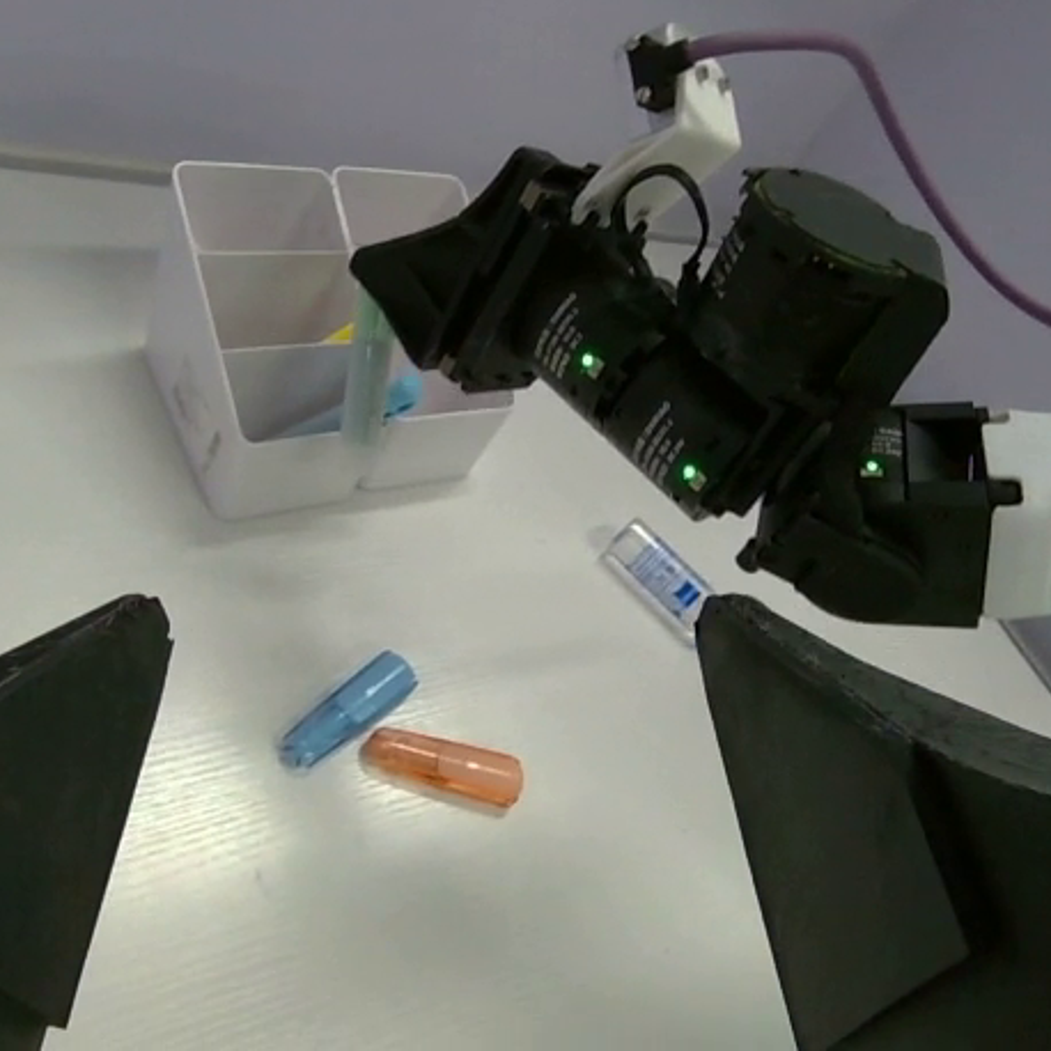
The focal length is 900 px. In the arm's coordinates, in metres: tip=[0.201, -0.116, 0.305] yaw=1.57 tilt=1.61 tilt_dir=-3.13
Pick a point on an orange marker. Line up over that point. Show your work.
Orange marker: at (487, 776)
Where the gripper would land: (166, 1012)
Gap right in the picture ≈ 0.137 m
Gap up in the picture ≈ 0.118 m
Picture right, in the arm's axes = (cos(yaw), sin(yaw)) = (cos(1.57), sin(1.57)) = (0.001, 1.000)
Picture up, in the arm's axes = (-sin(yaw), cos(yaw)) = (-1.000, 0.001)
Move = gap right × picture right + gap up × picture up = 0.137 × (0.001, 1.000) + 0.118 × (-1.000, 0.001) = (-0.118, 0.137) m
Goal = tip + move = (0.201, -0.116) + (-0.118, 0.137) = (0.083, 0.021) m
Distance to move = √((-0.118)² + 0.137²) = 0.181 m
Already lined up (within 0.02 m)? 0.181 ≥ 0.02, so no
